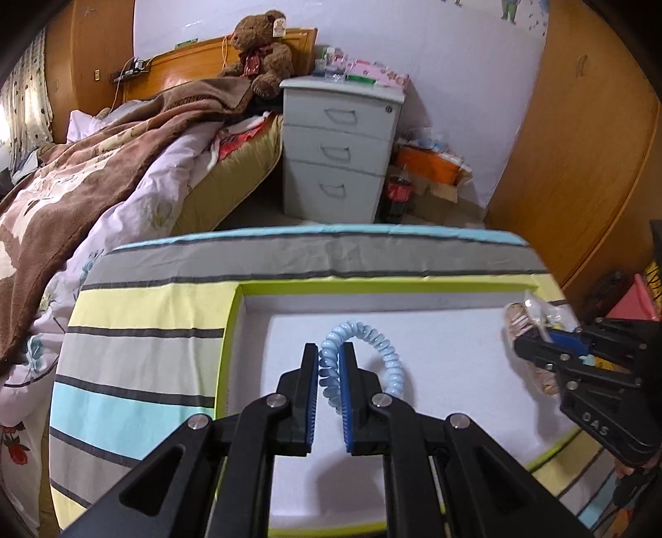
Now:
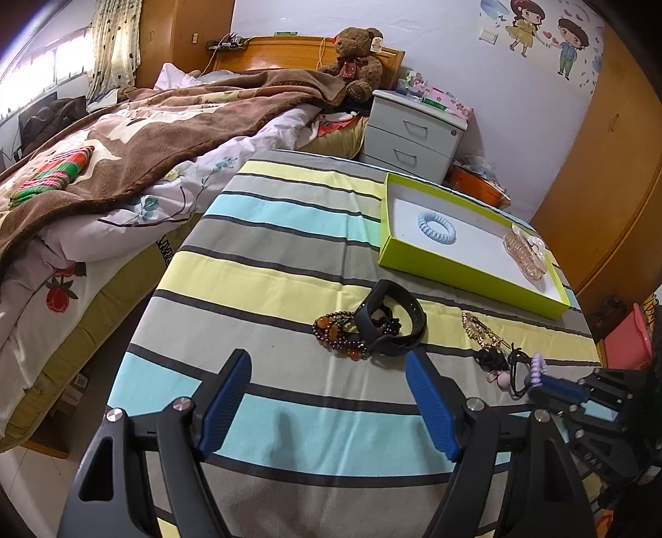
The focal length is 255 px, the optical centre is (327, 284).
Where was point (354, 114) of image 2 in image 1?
[266, 115]
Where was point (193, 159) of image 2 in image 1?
[63, 267]
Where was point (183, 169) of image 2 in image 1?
[53, 290]
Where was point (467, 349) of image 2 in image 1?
out of view
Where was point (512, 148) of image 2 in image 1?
[463, 111]
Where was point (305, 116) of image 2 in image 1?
[196, 142]
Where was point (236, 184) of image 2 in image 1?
[64, 357]
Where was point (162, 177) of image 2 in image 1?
[38, 307]
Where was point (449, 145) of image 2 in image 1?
[386, 125]
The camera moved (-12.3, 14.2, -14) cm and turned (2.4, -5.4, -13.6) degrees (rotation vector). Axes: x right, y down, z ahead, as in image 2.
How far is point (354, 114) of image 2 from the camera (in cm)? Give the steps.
Same point in image 1: (266, 115)
Lens distortion: too large to triangulate
Estimated depth ≈ 94.1 cm
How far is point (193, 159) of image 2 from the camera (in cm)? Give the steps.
Same point in image 1: (63, 267)
Lens distortion: too large to triangulate
Estimated depth ≈ 43.4 cm
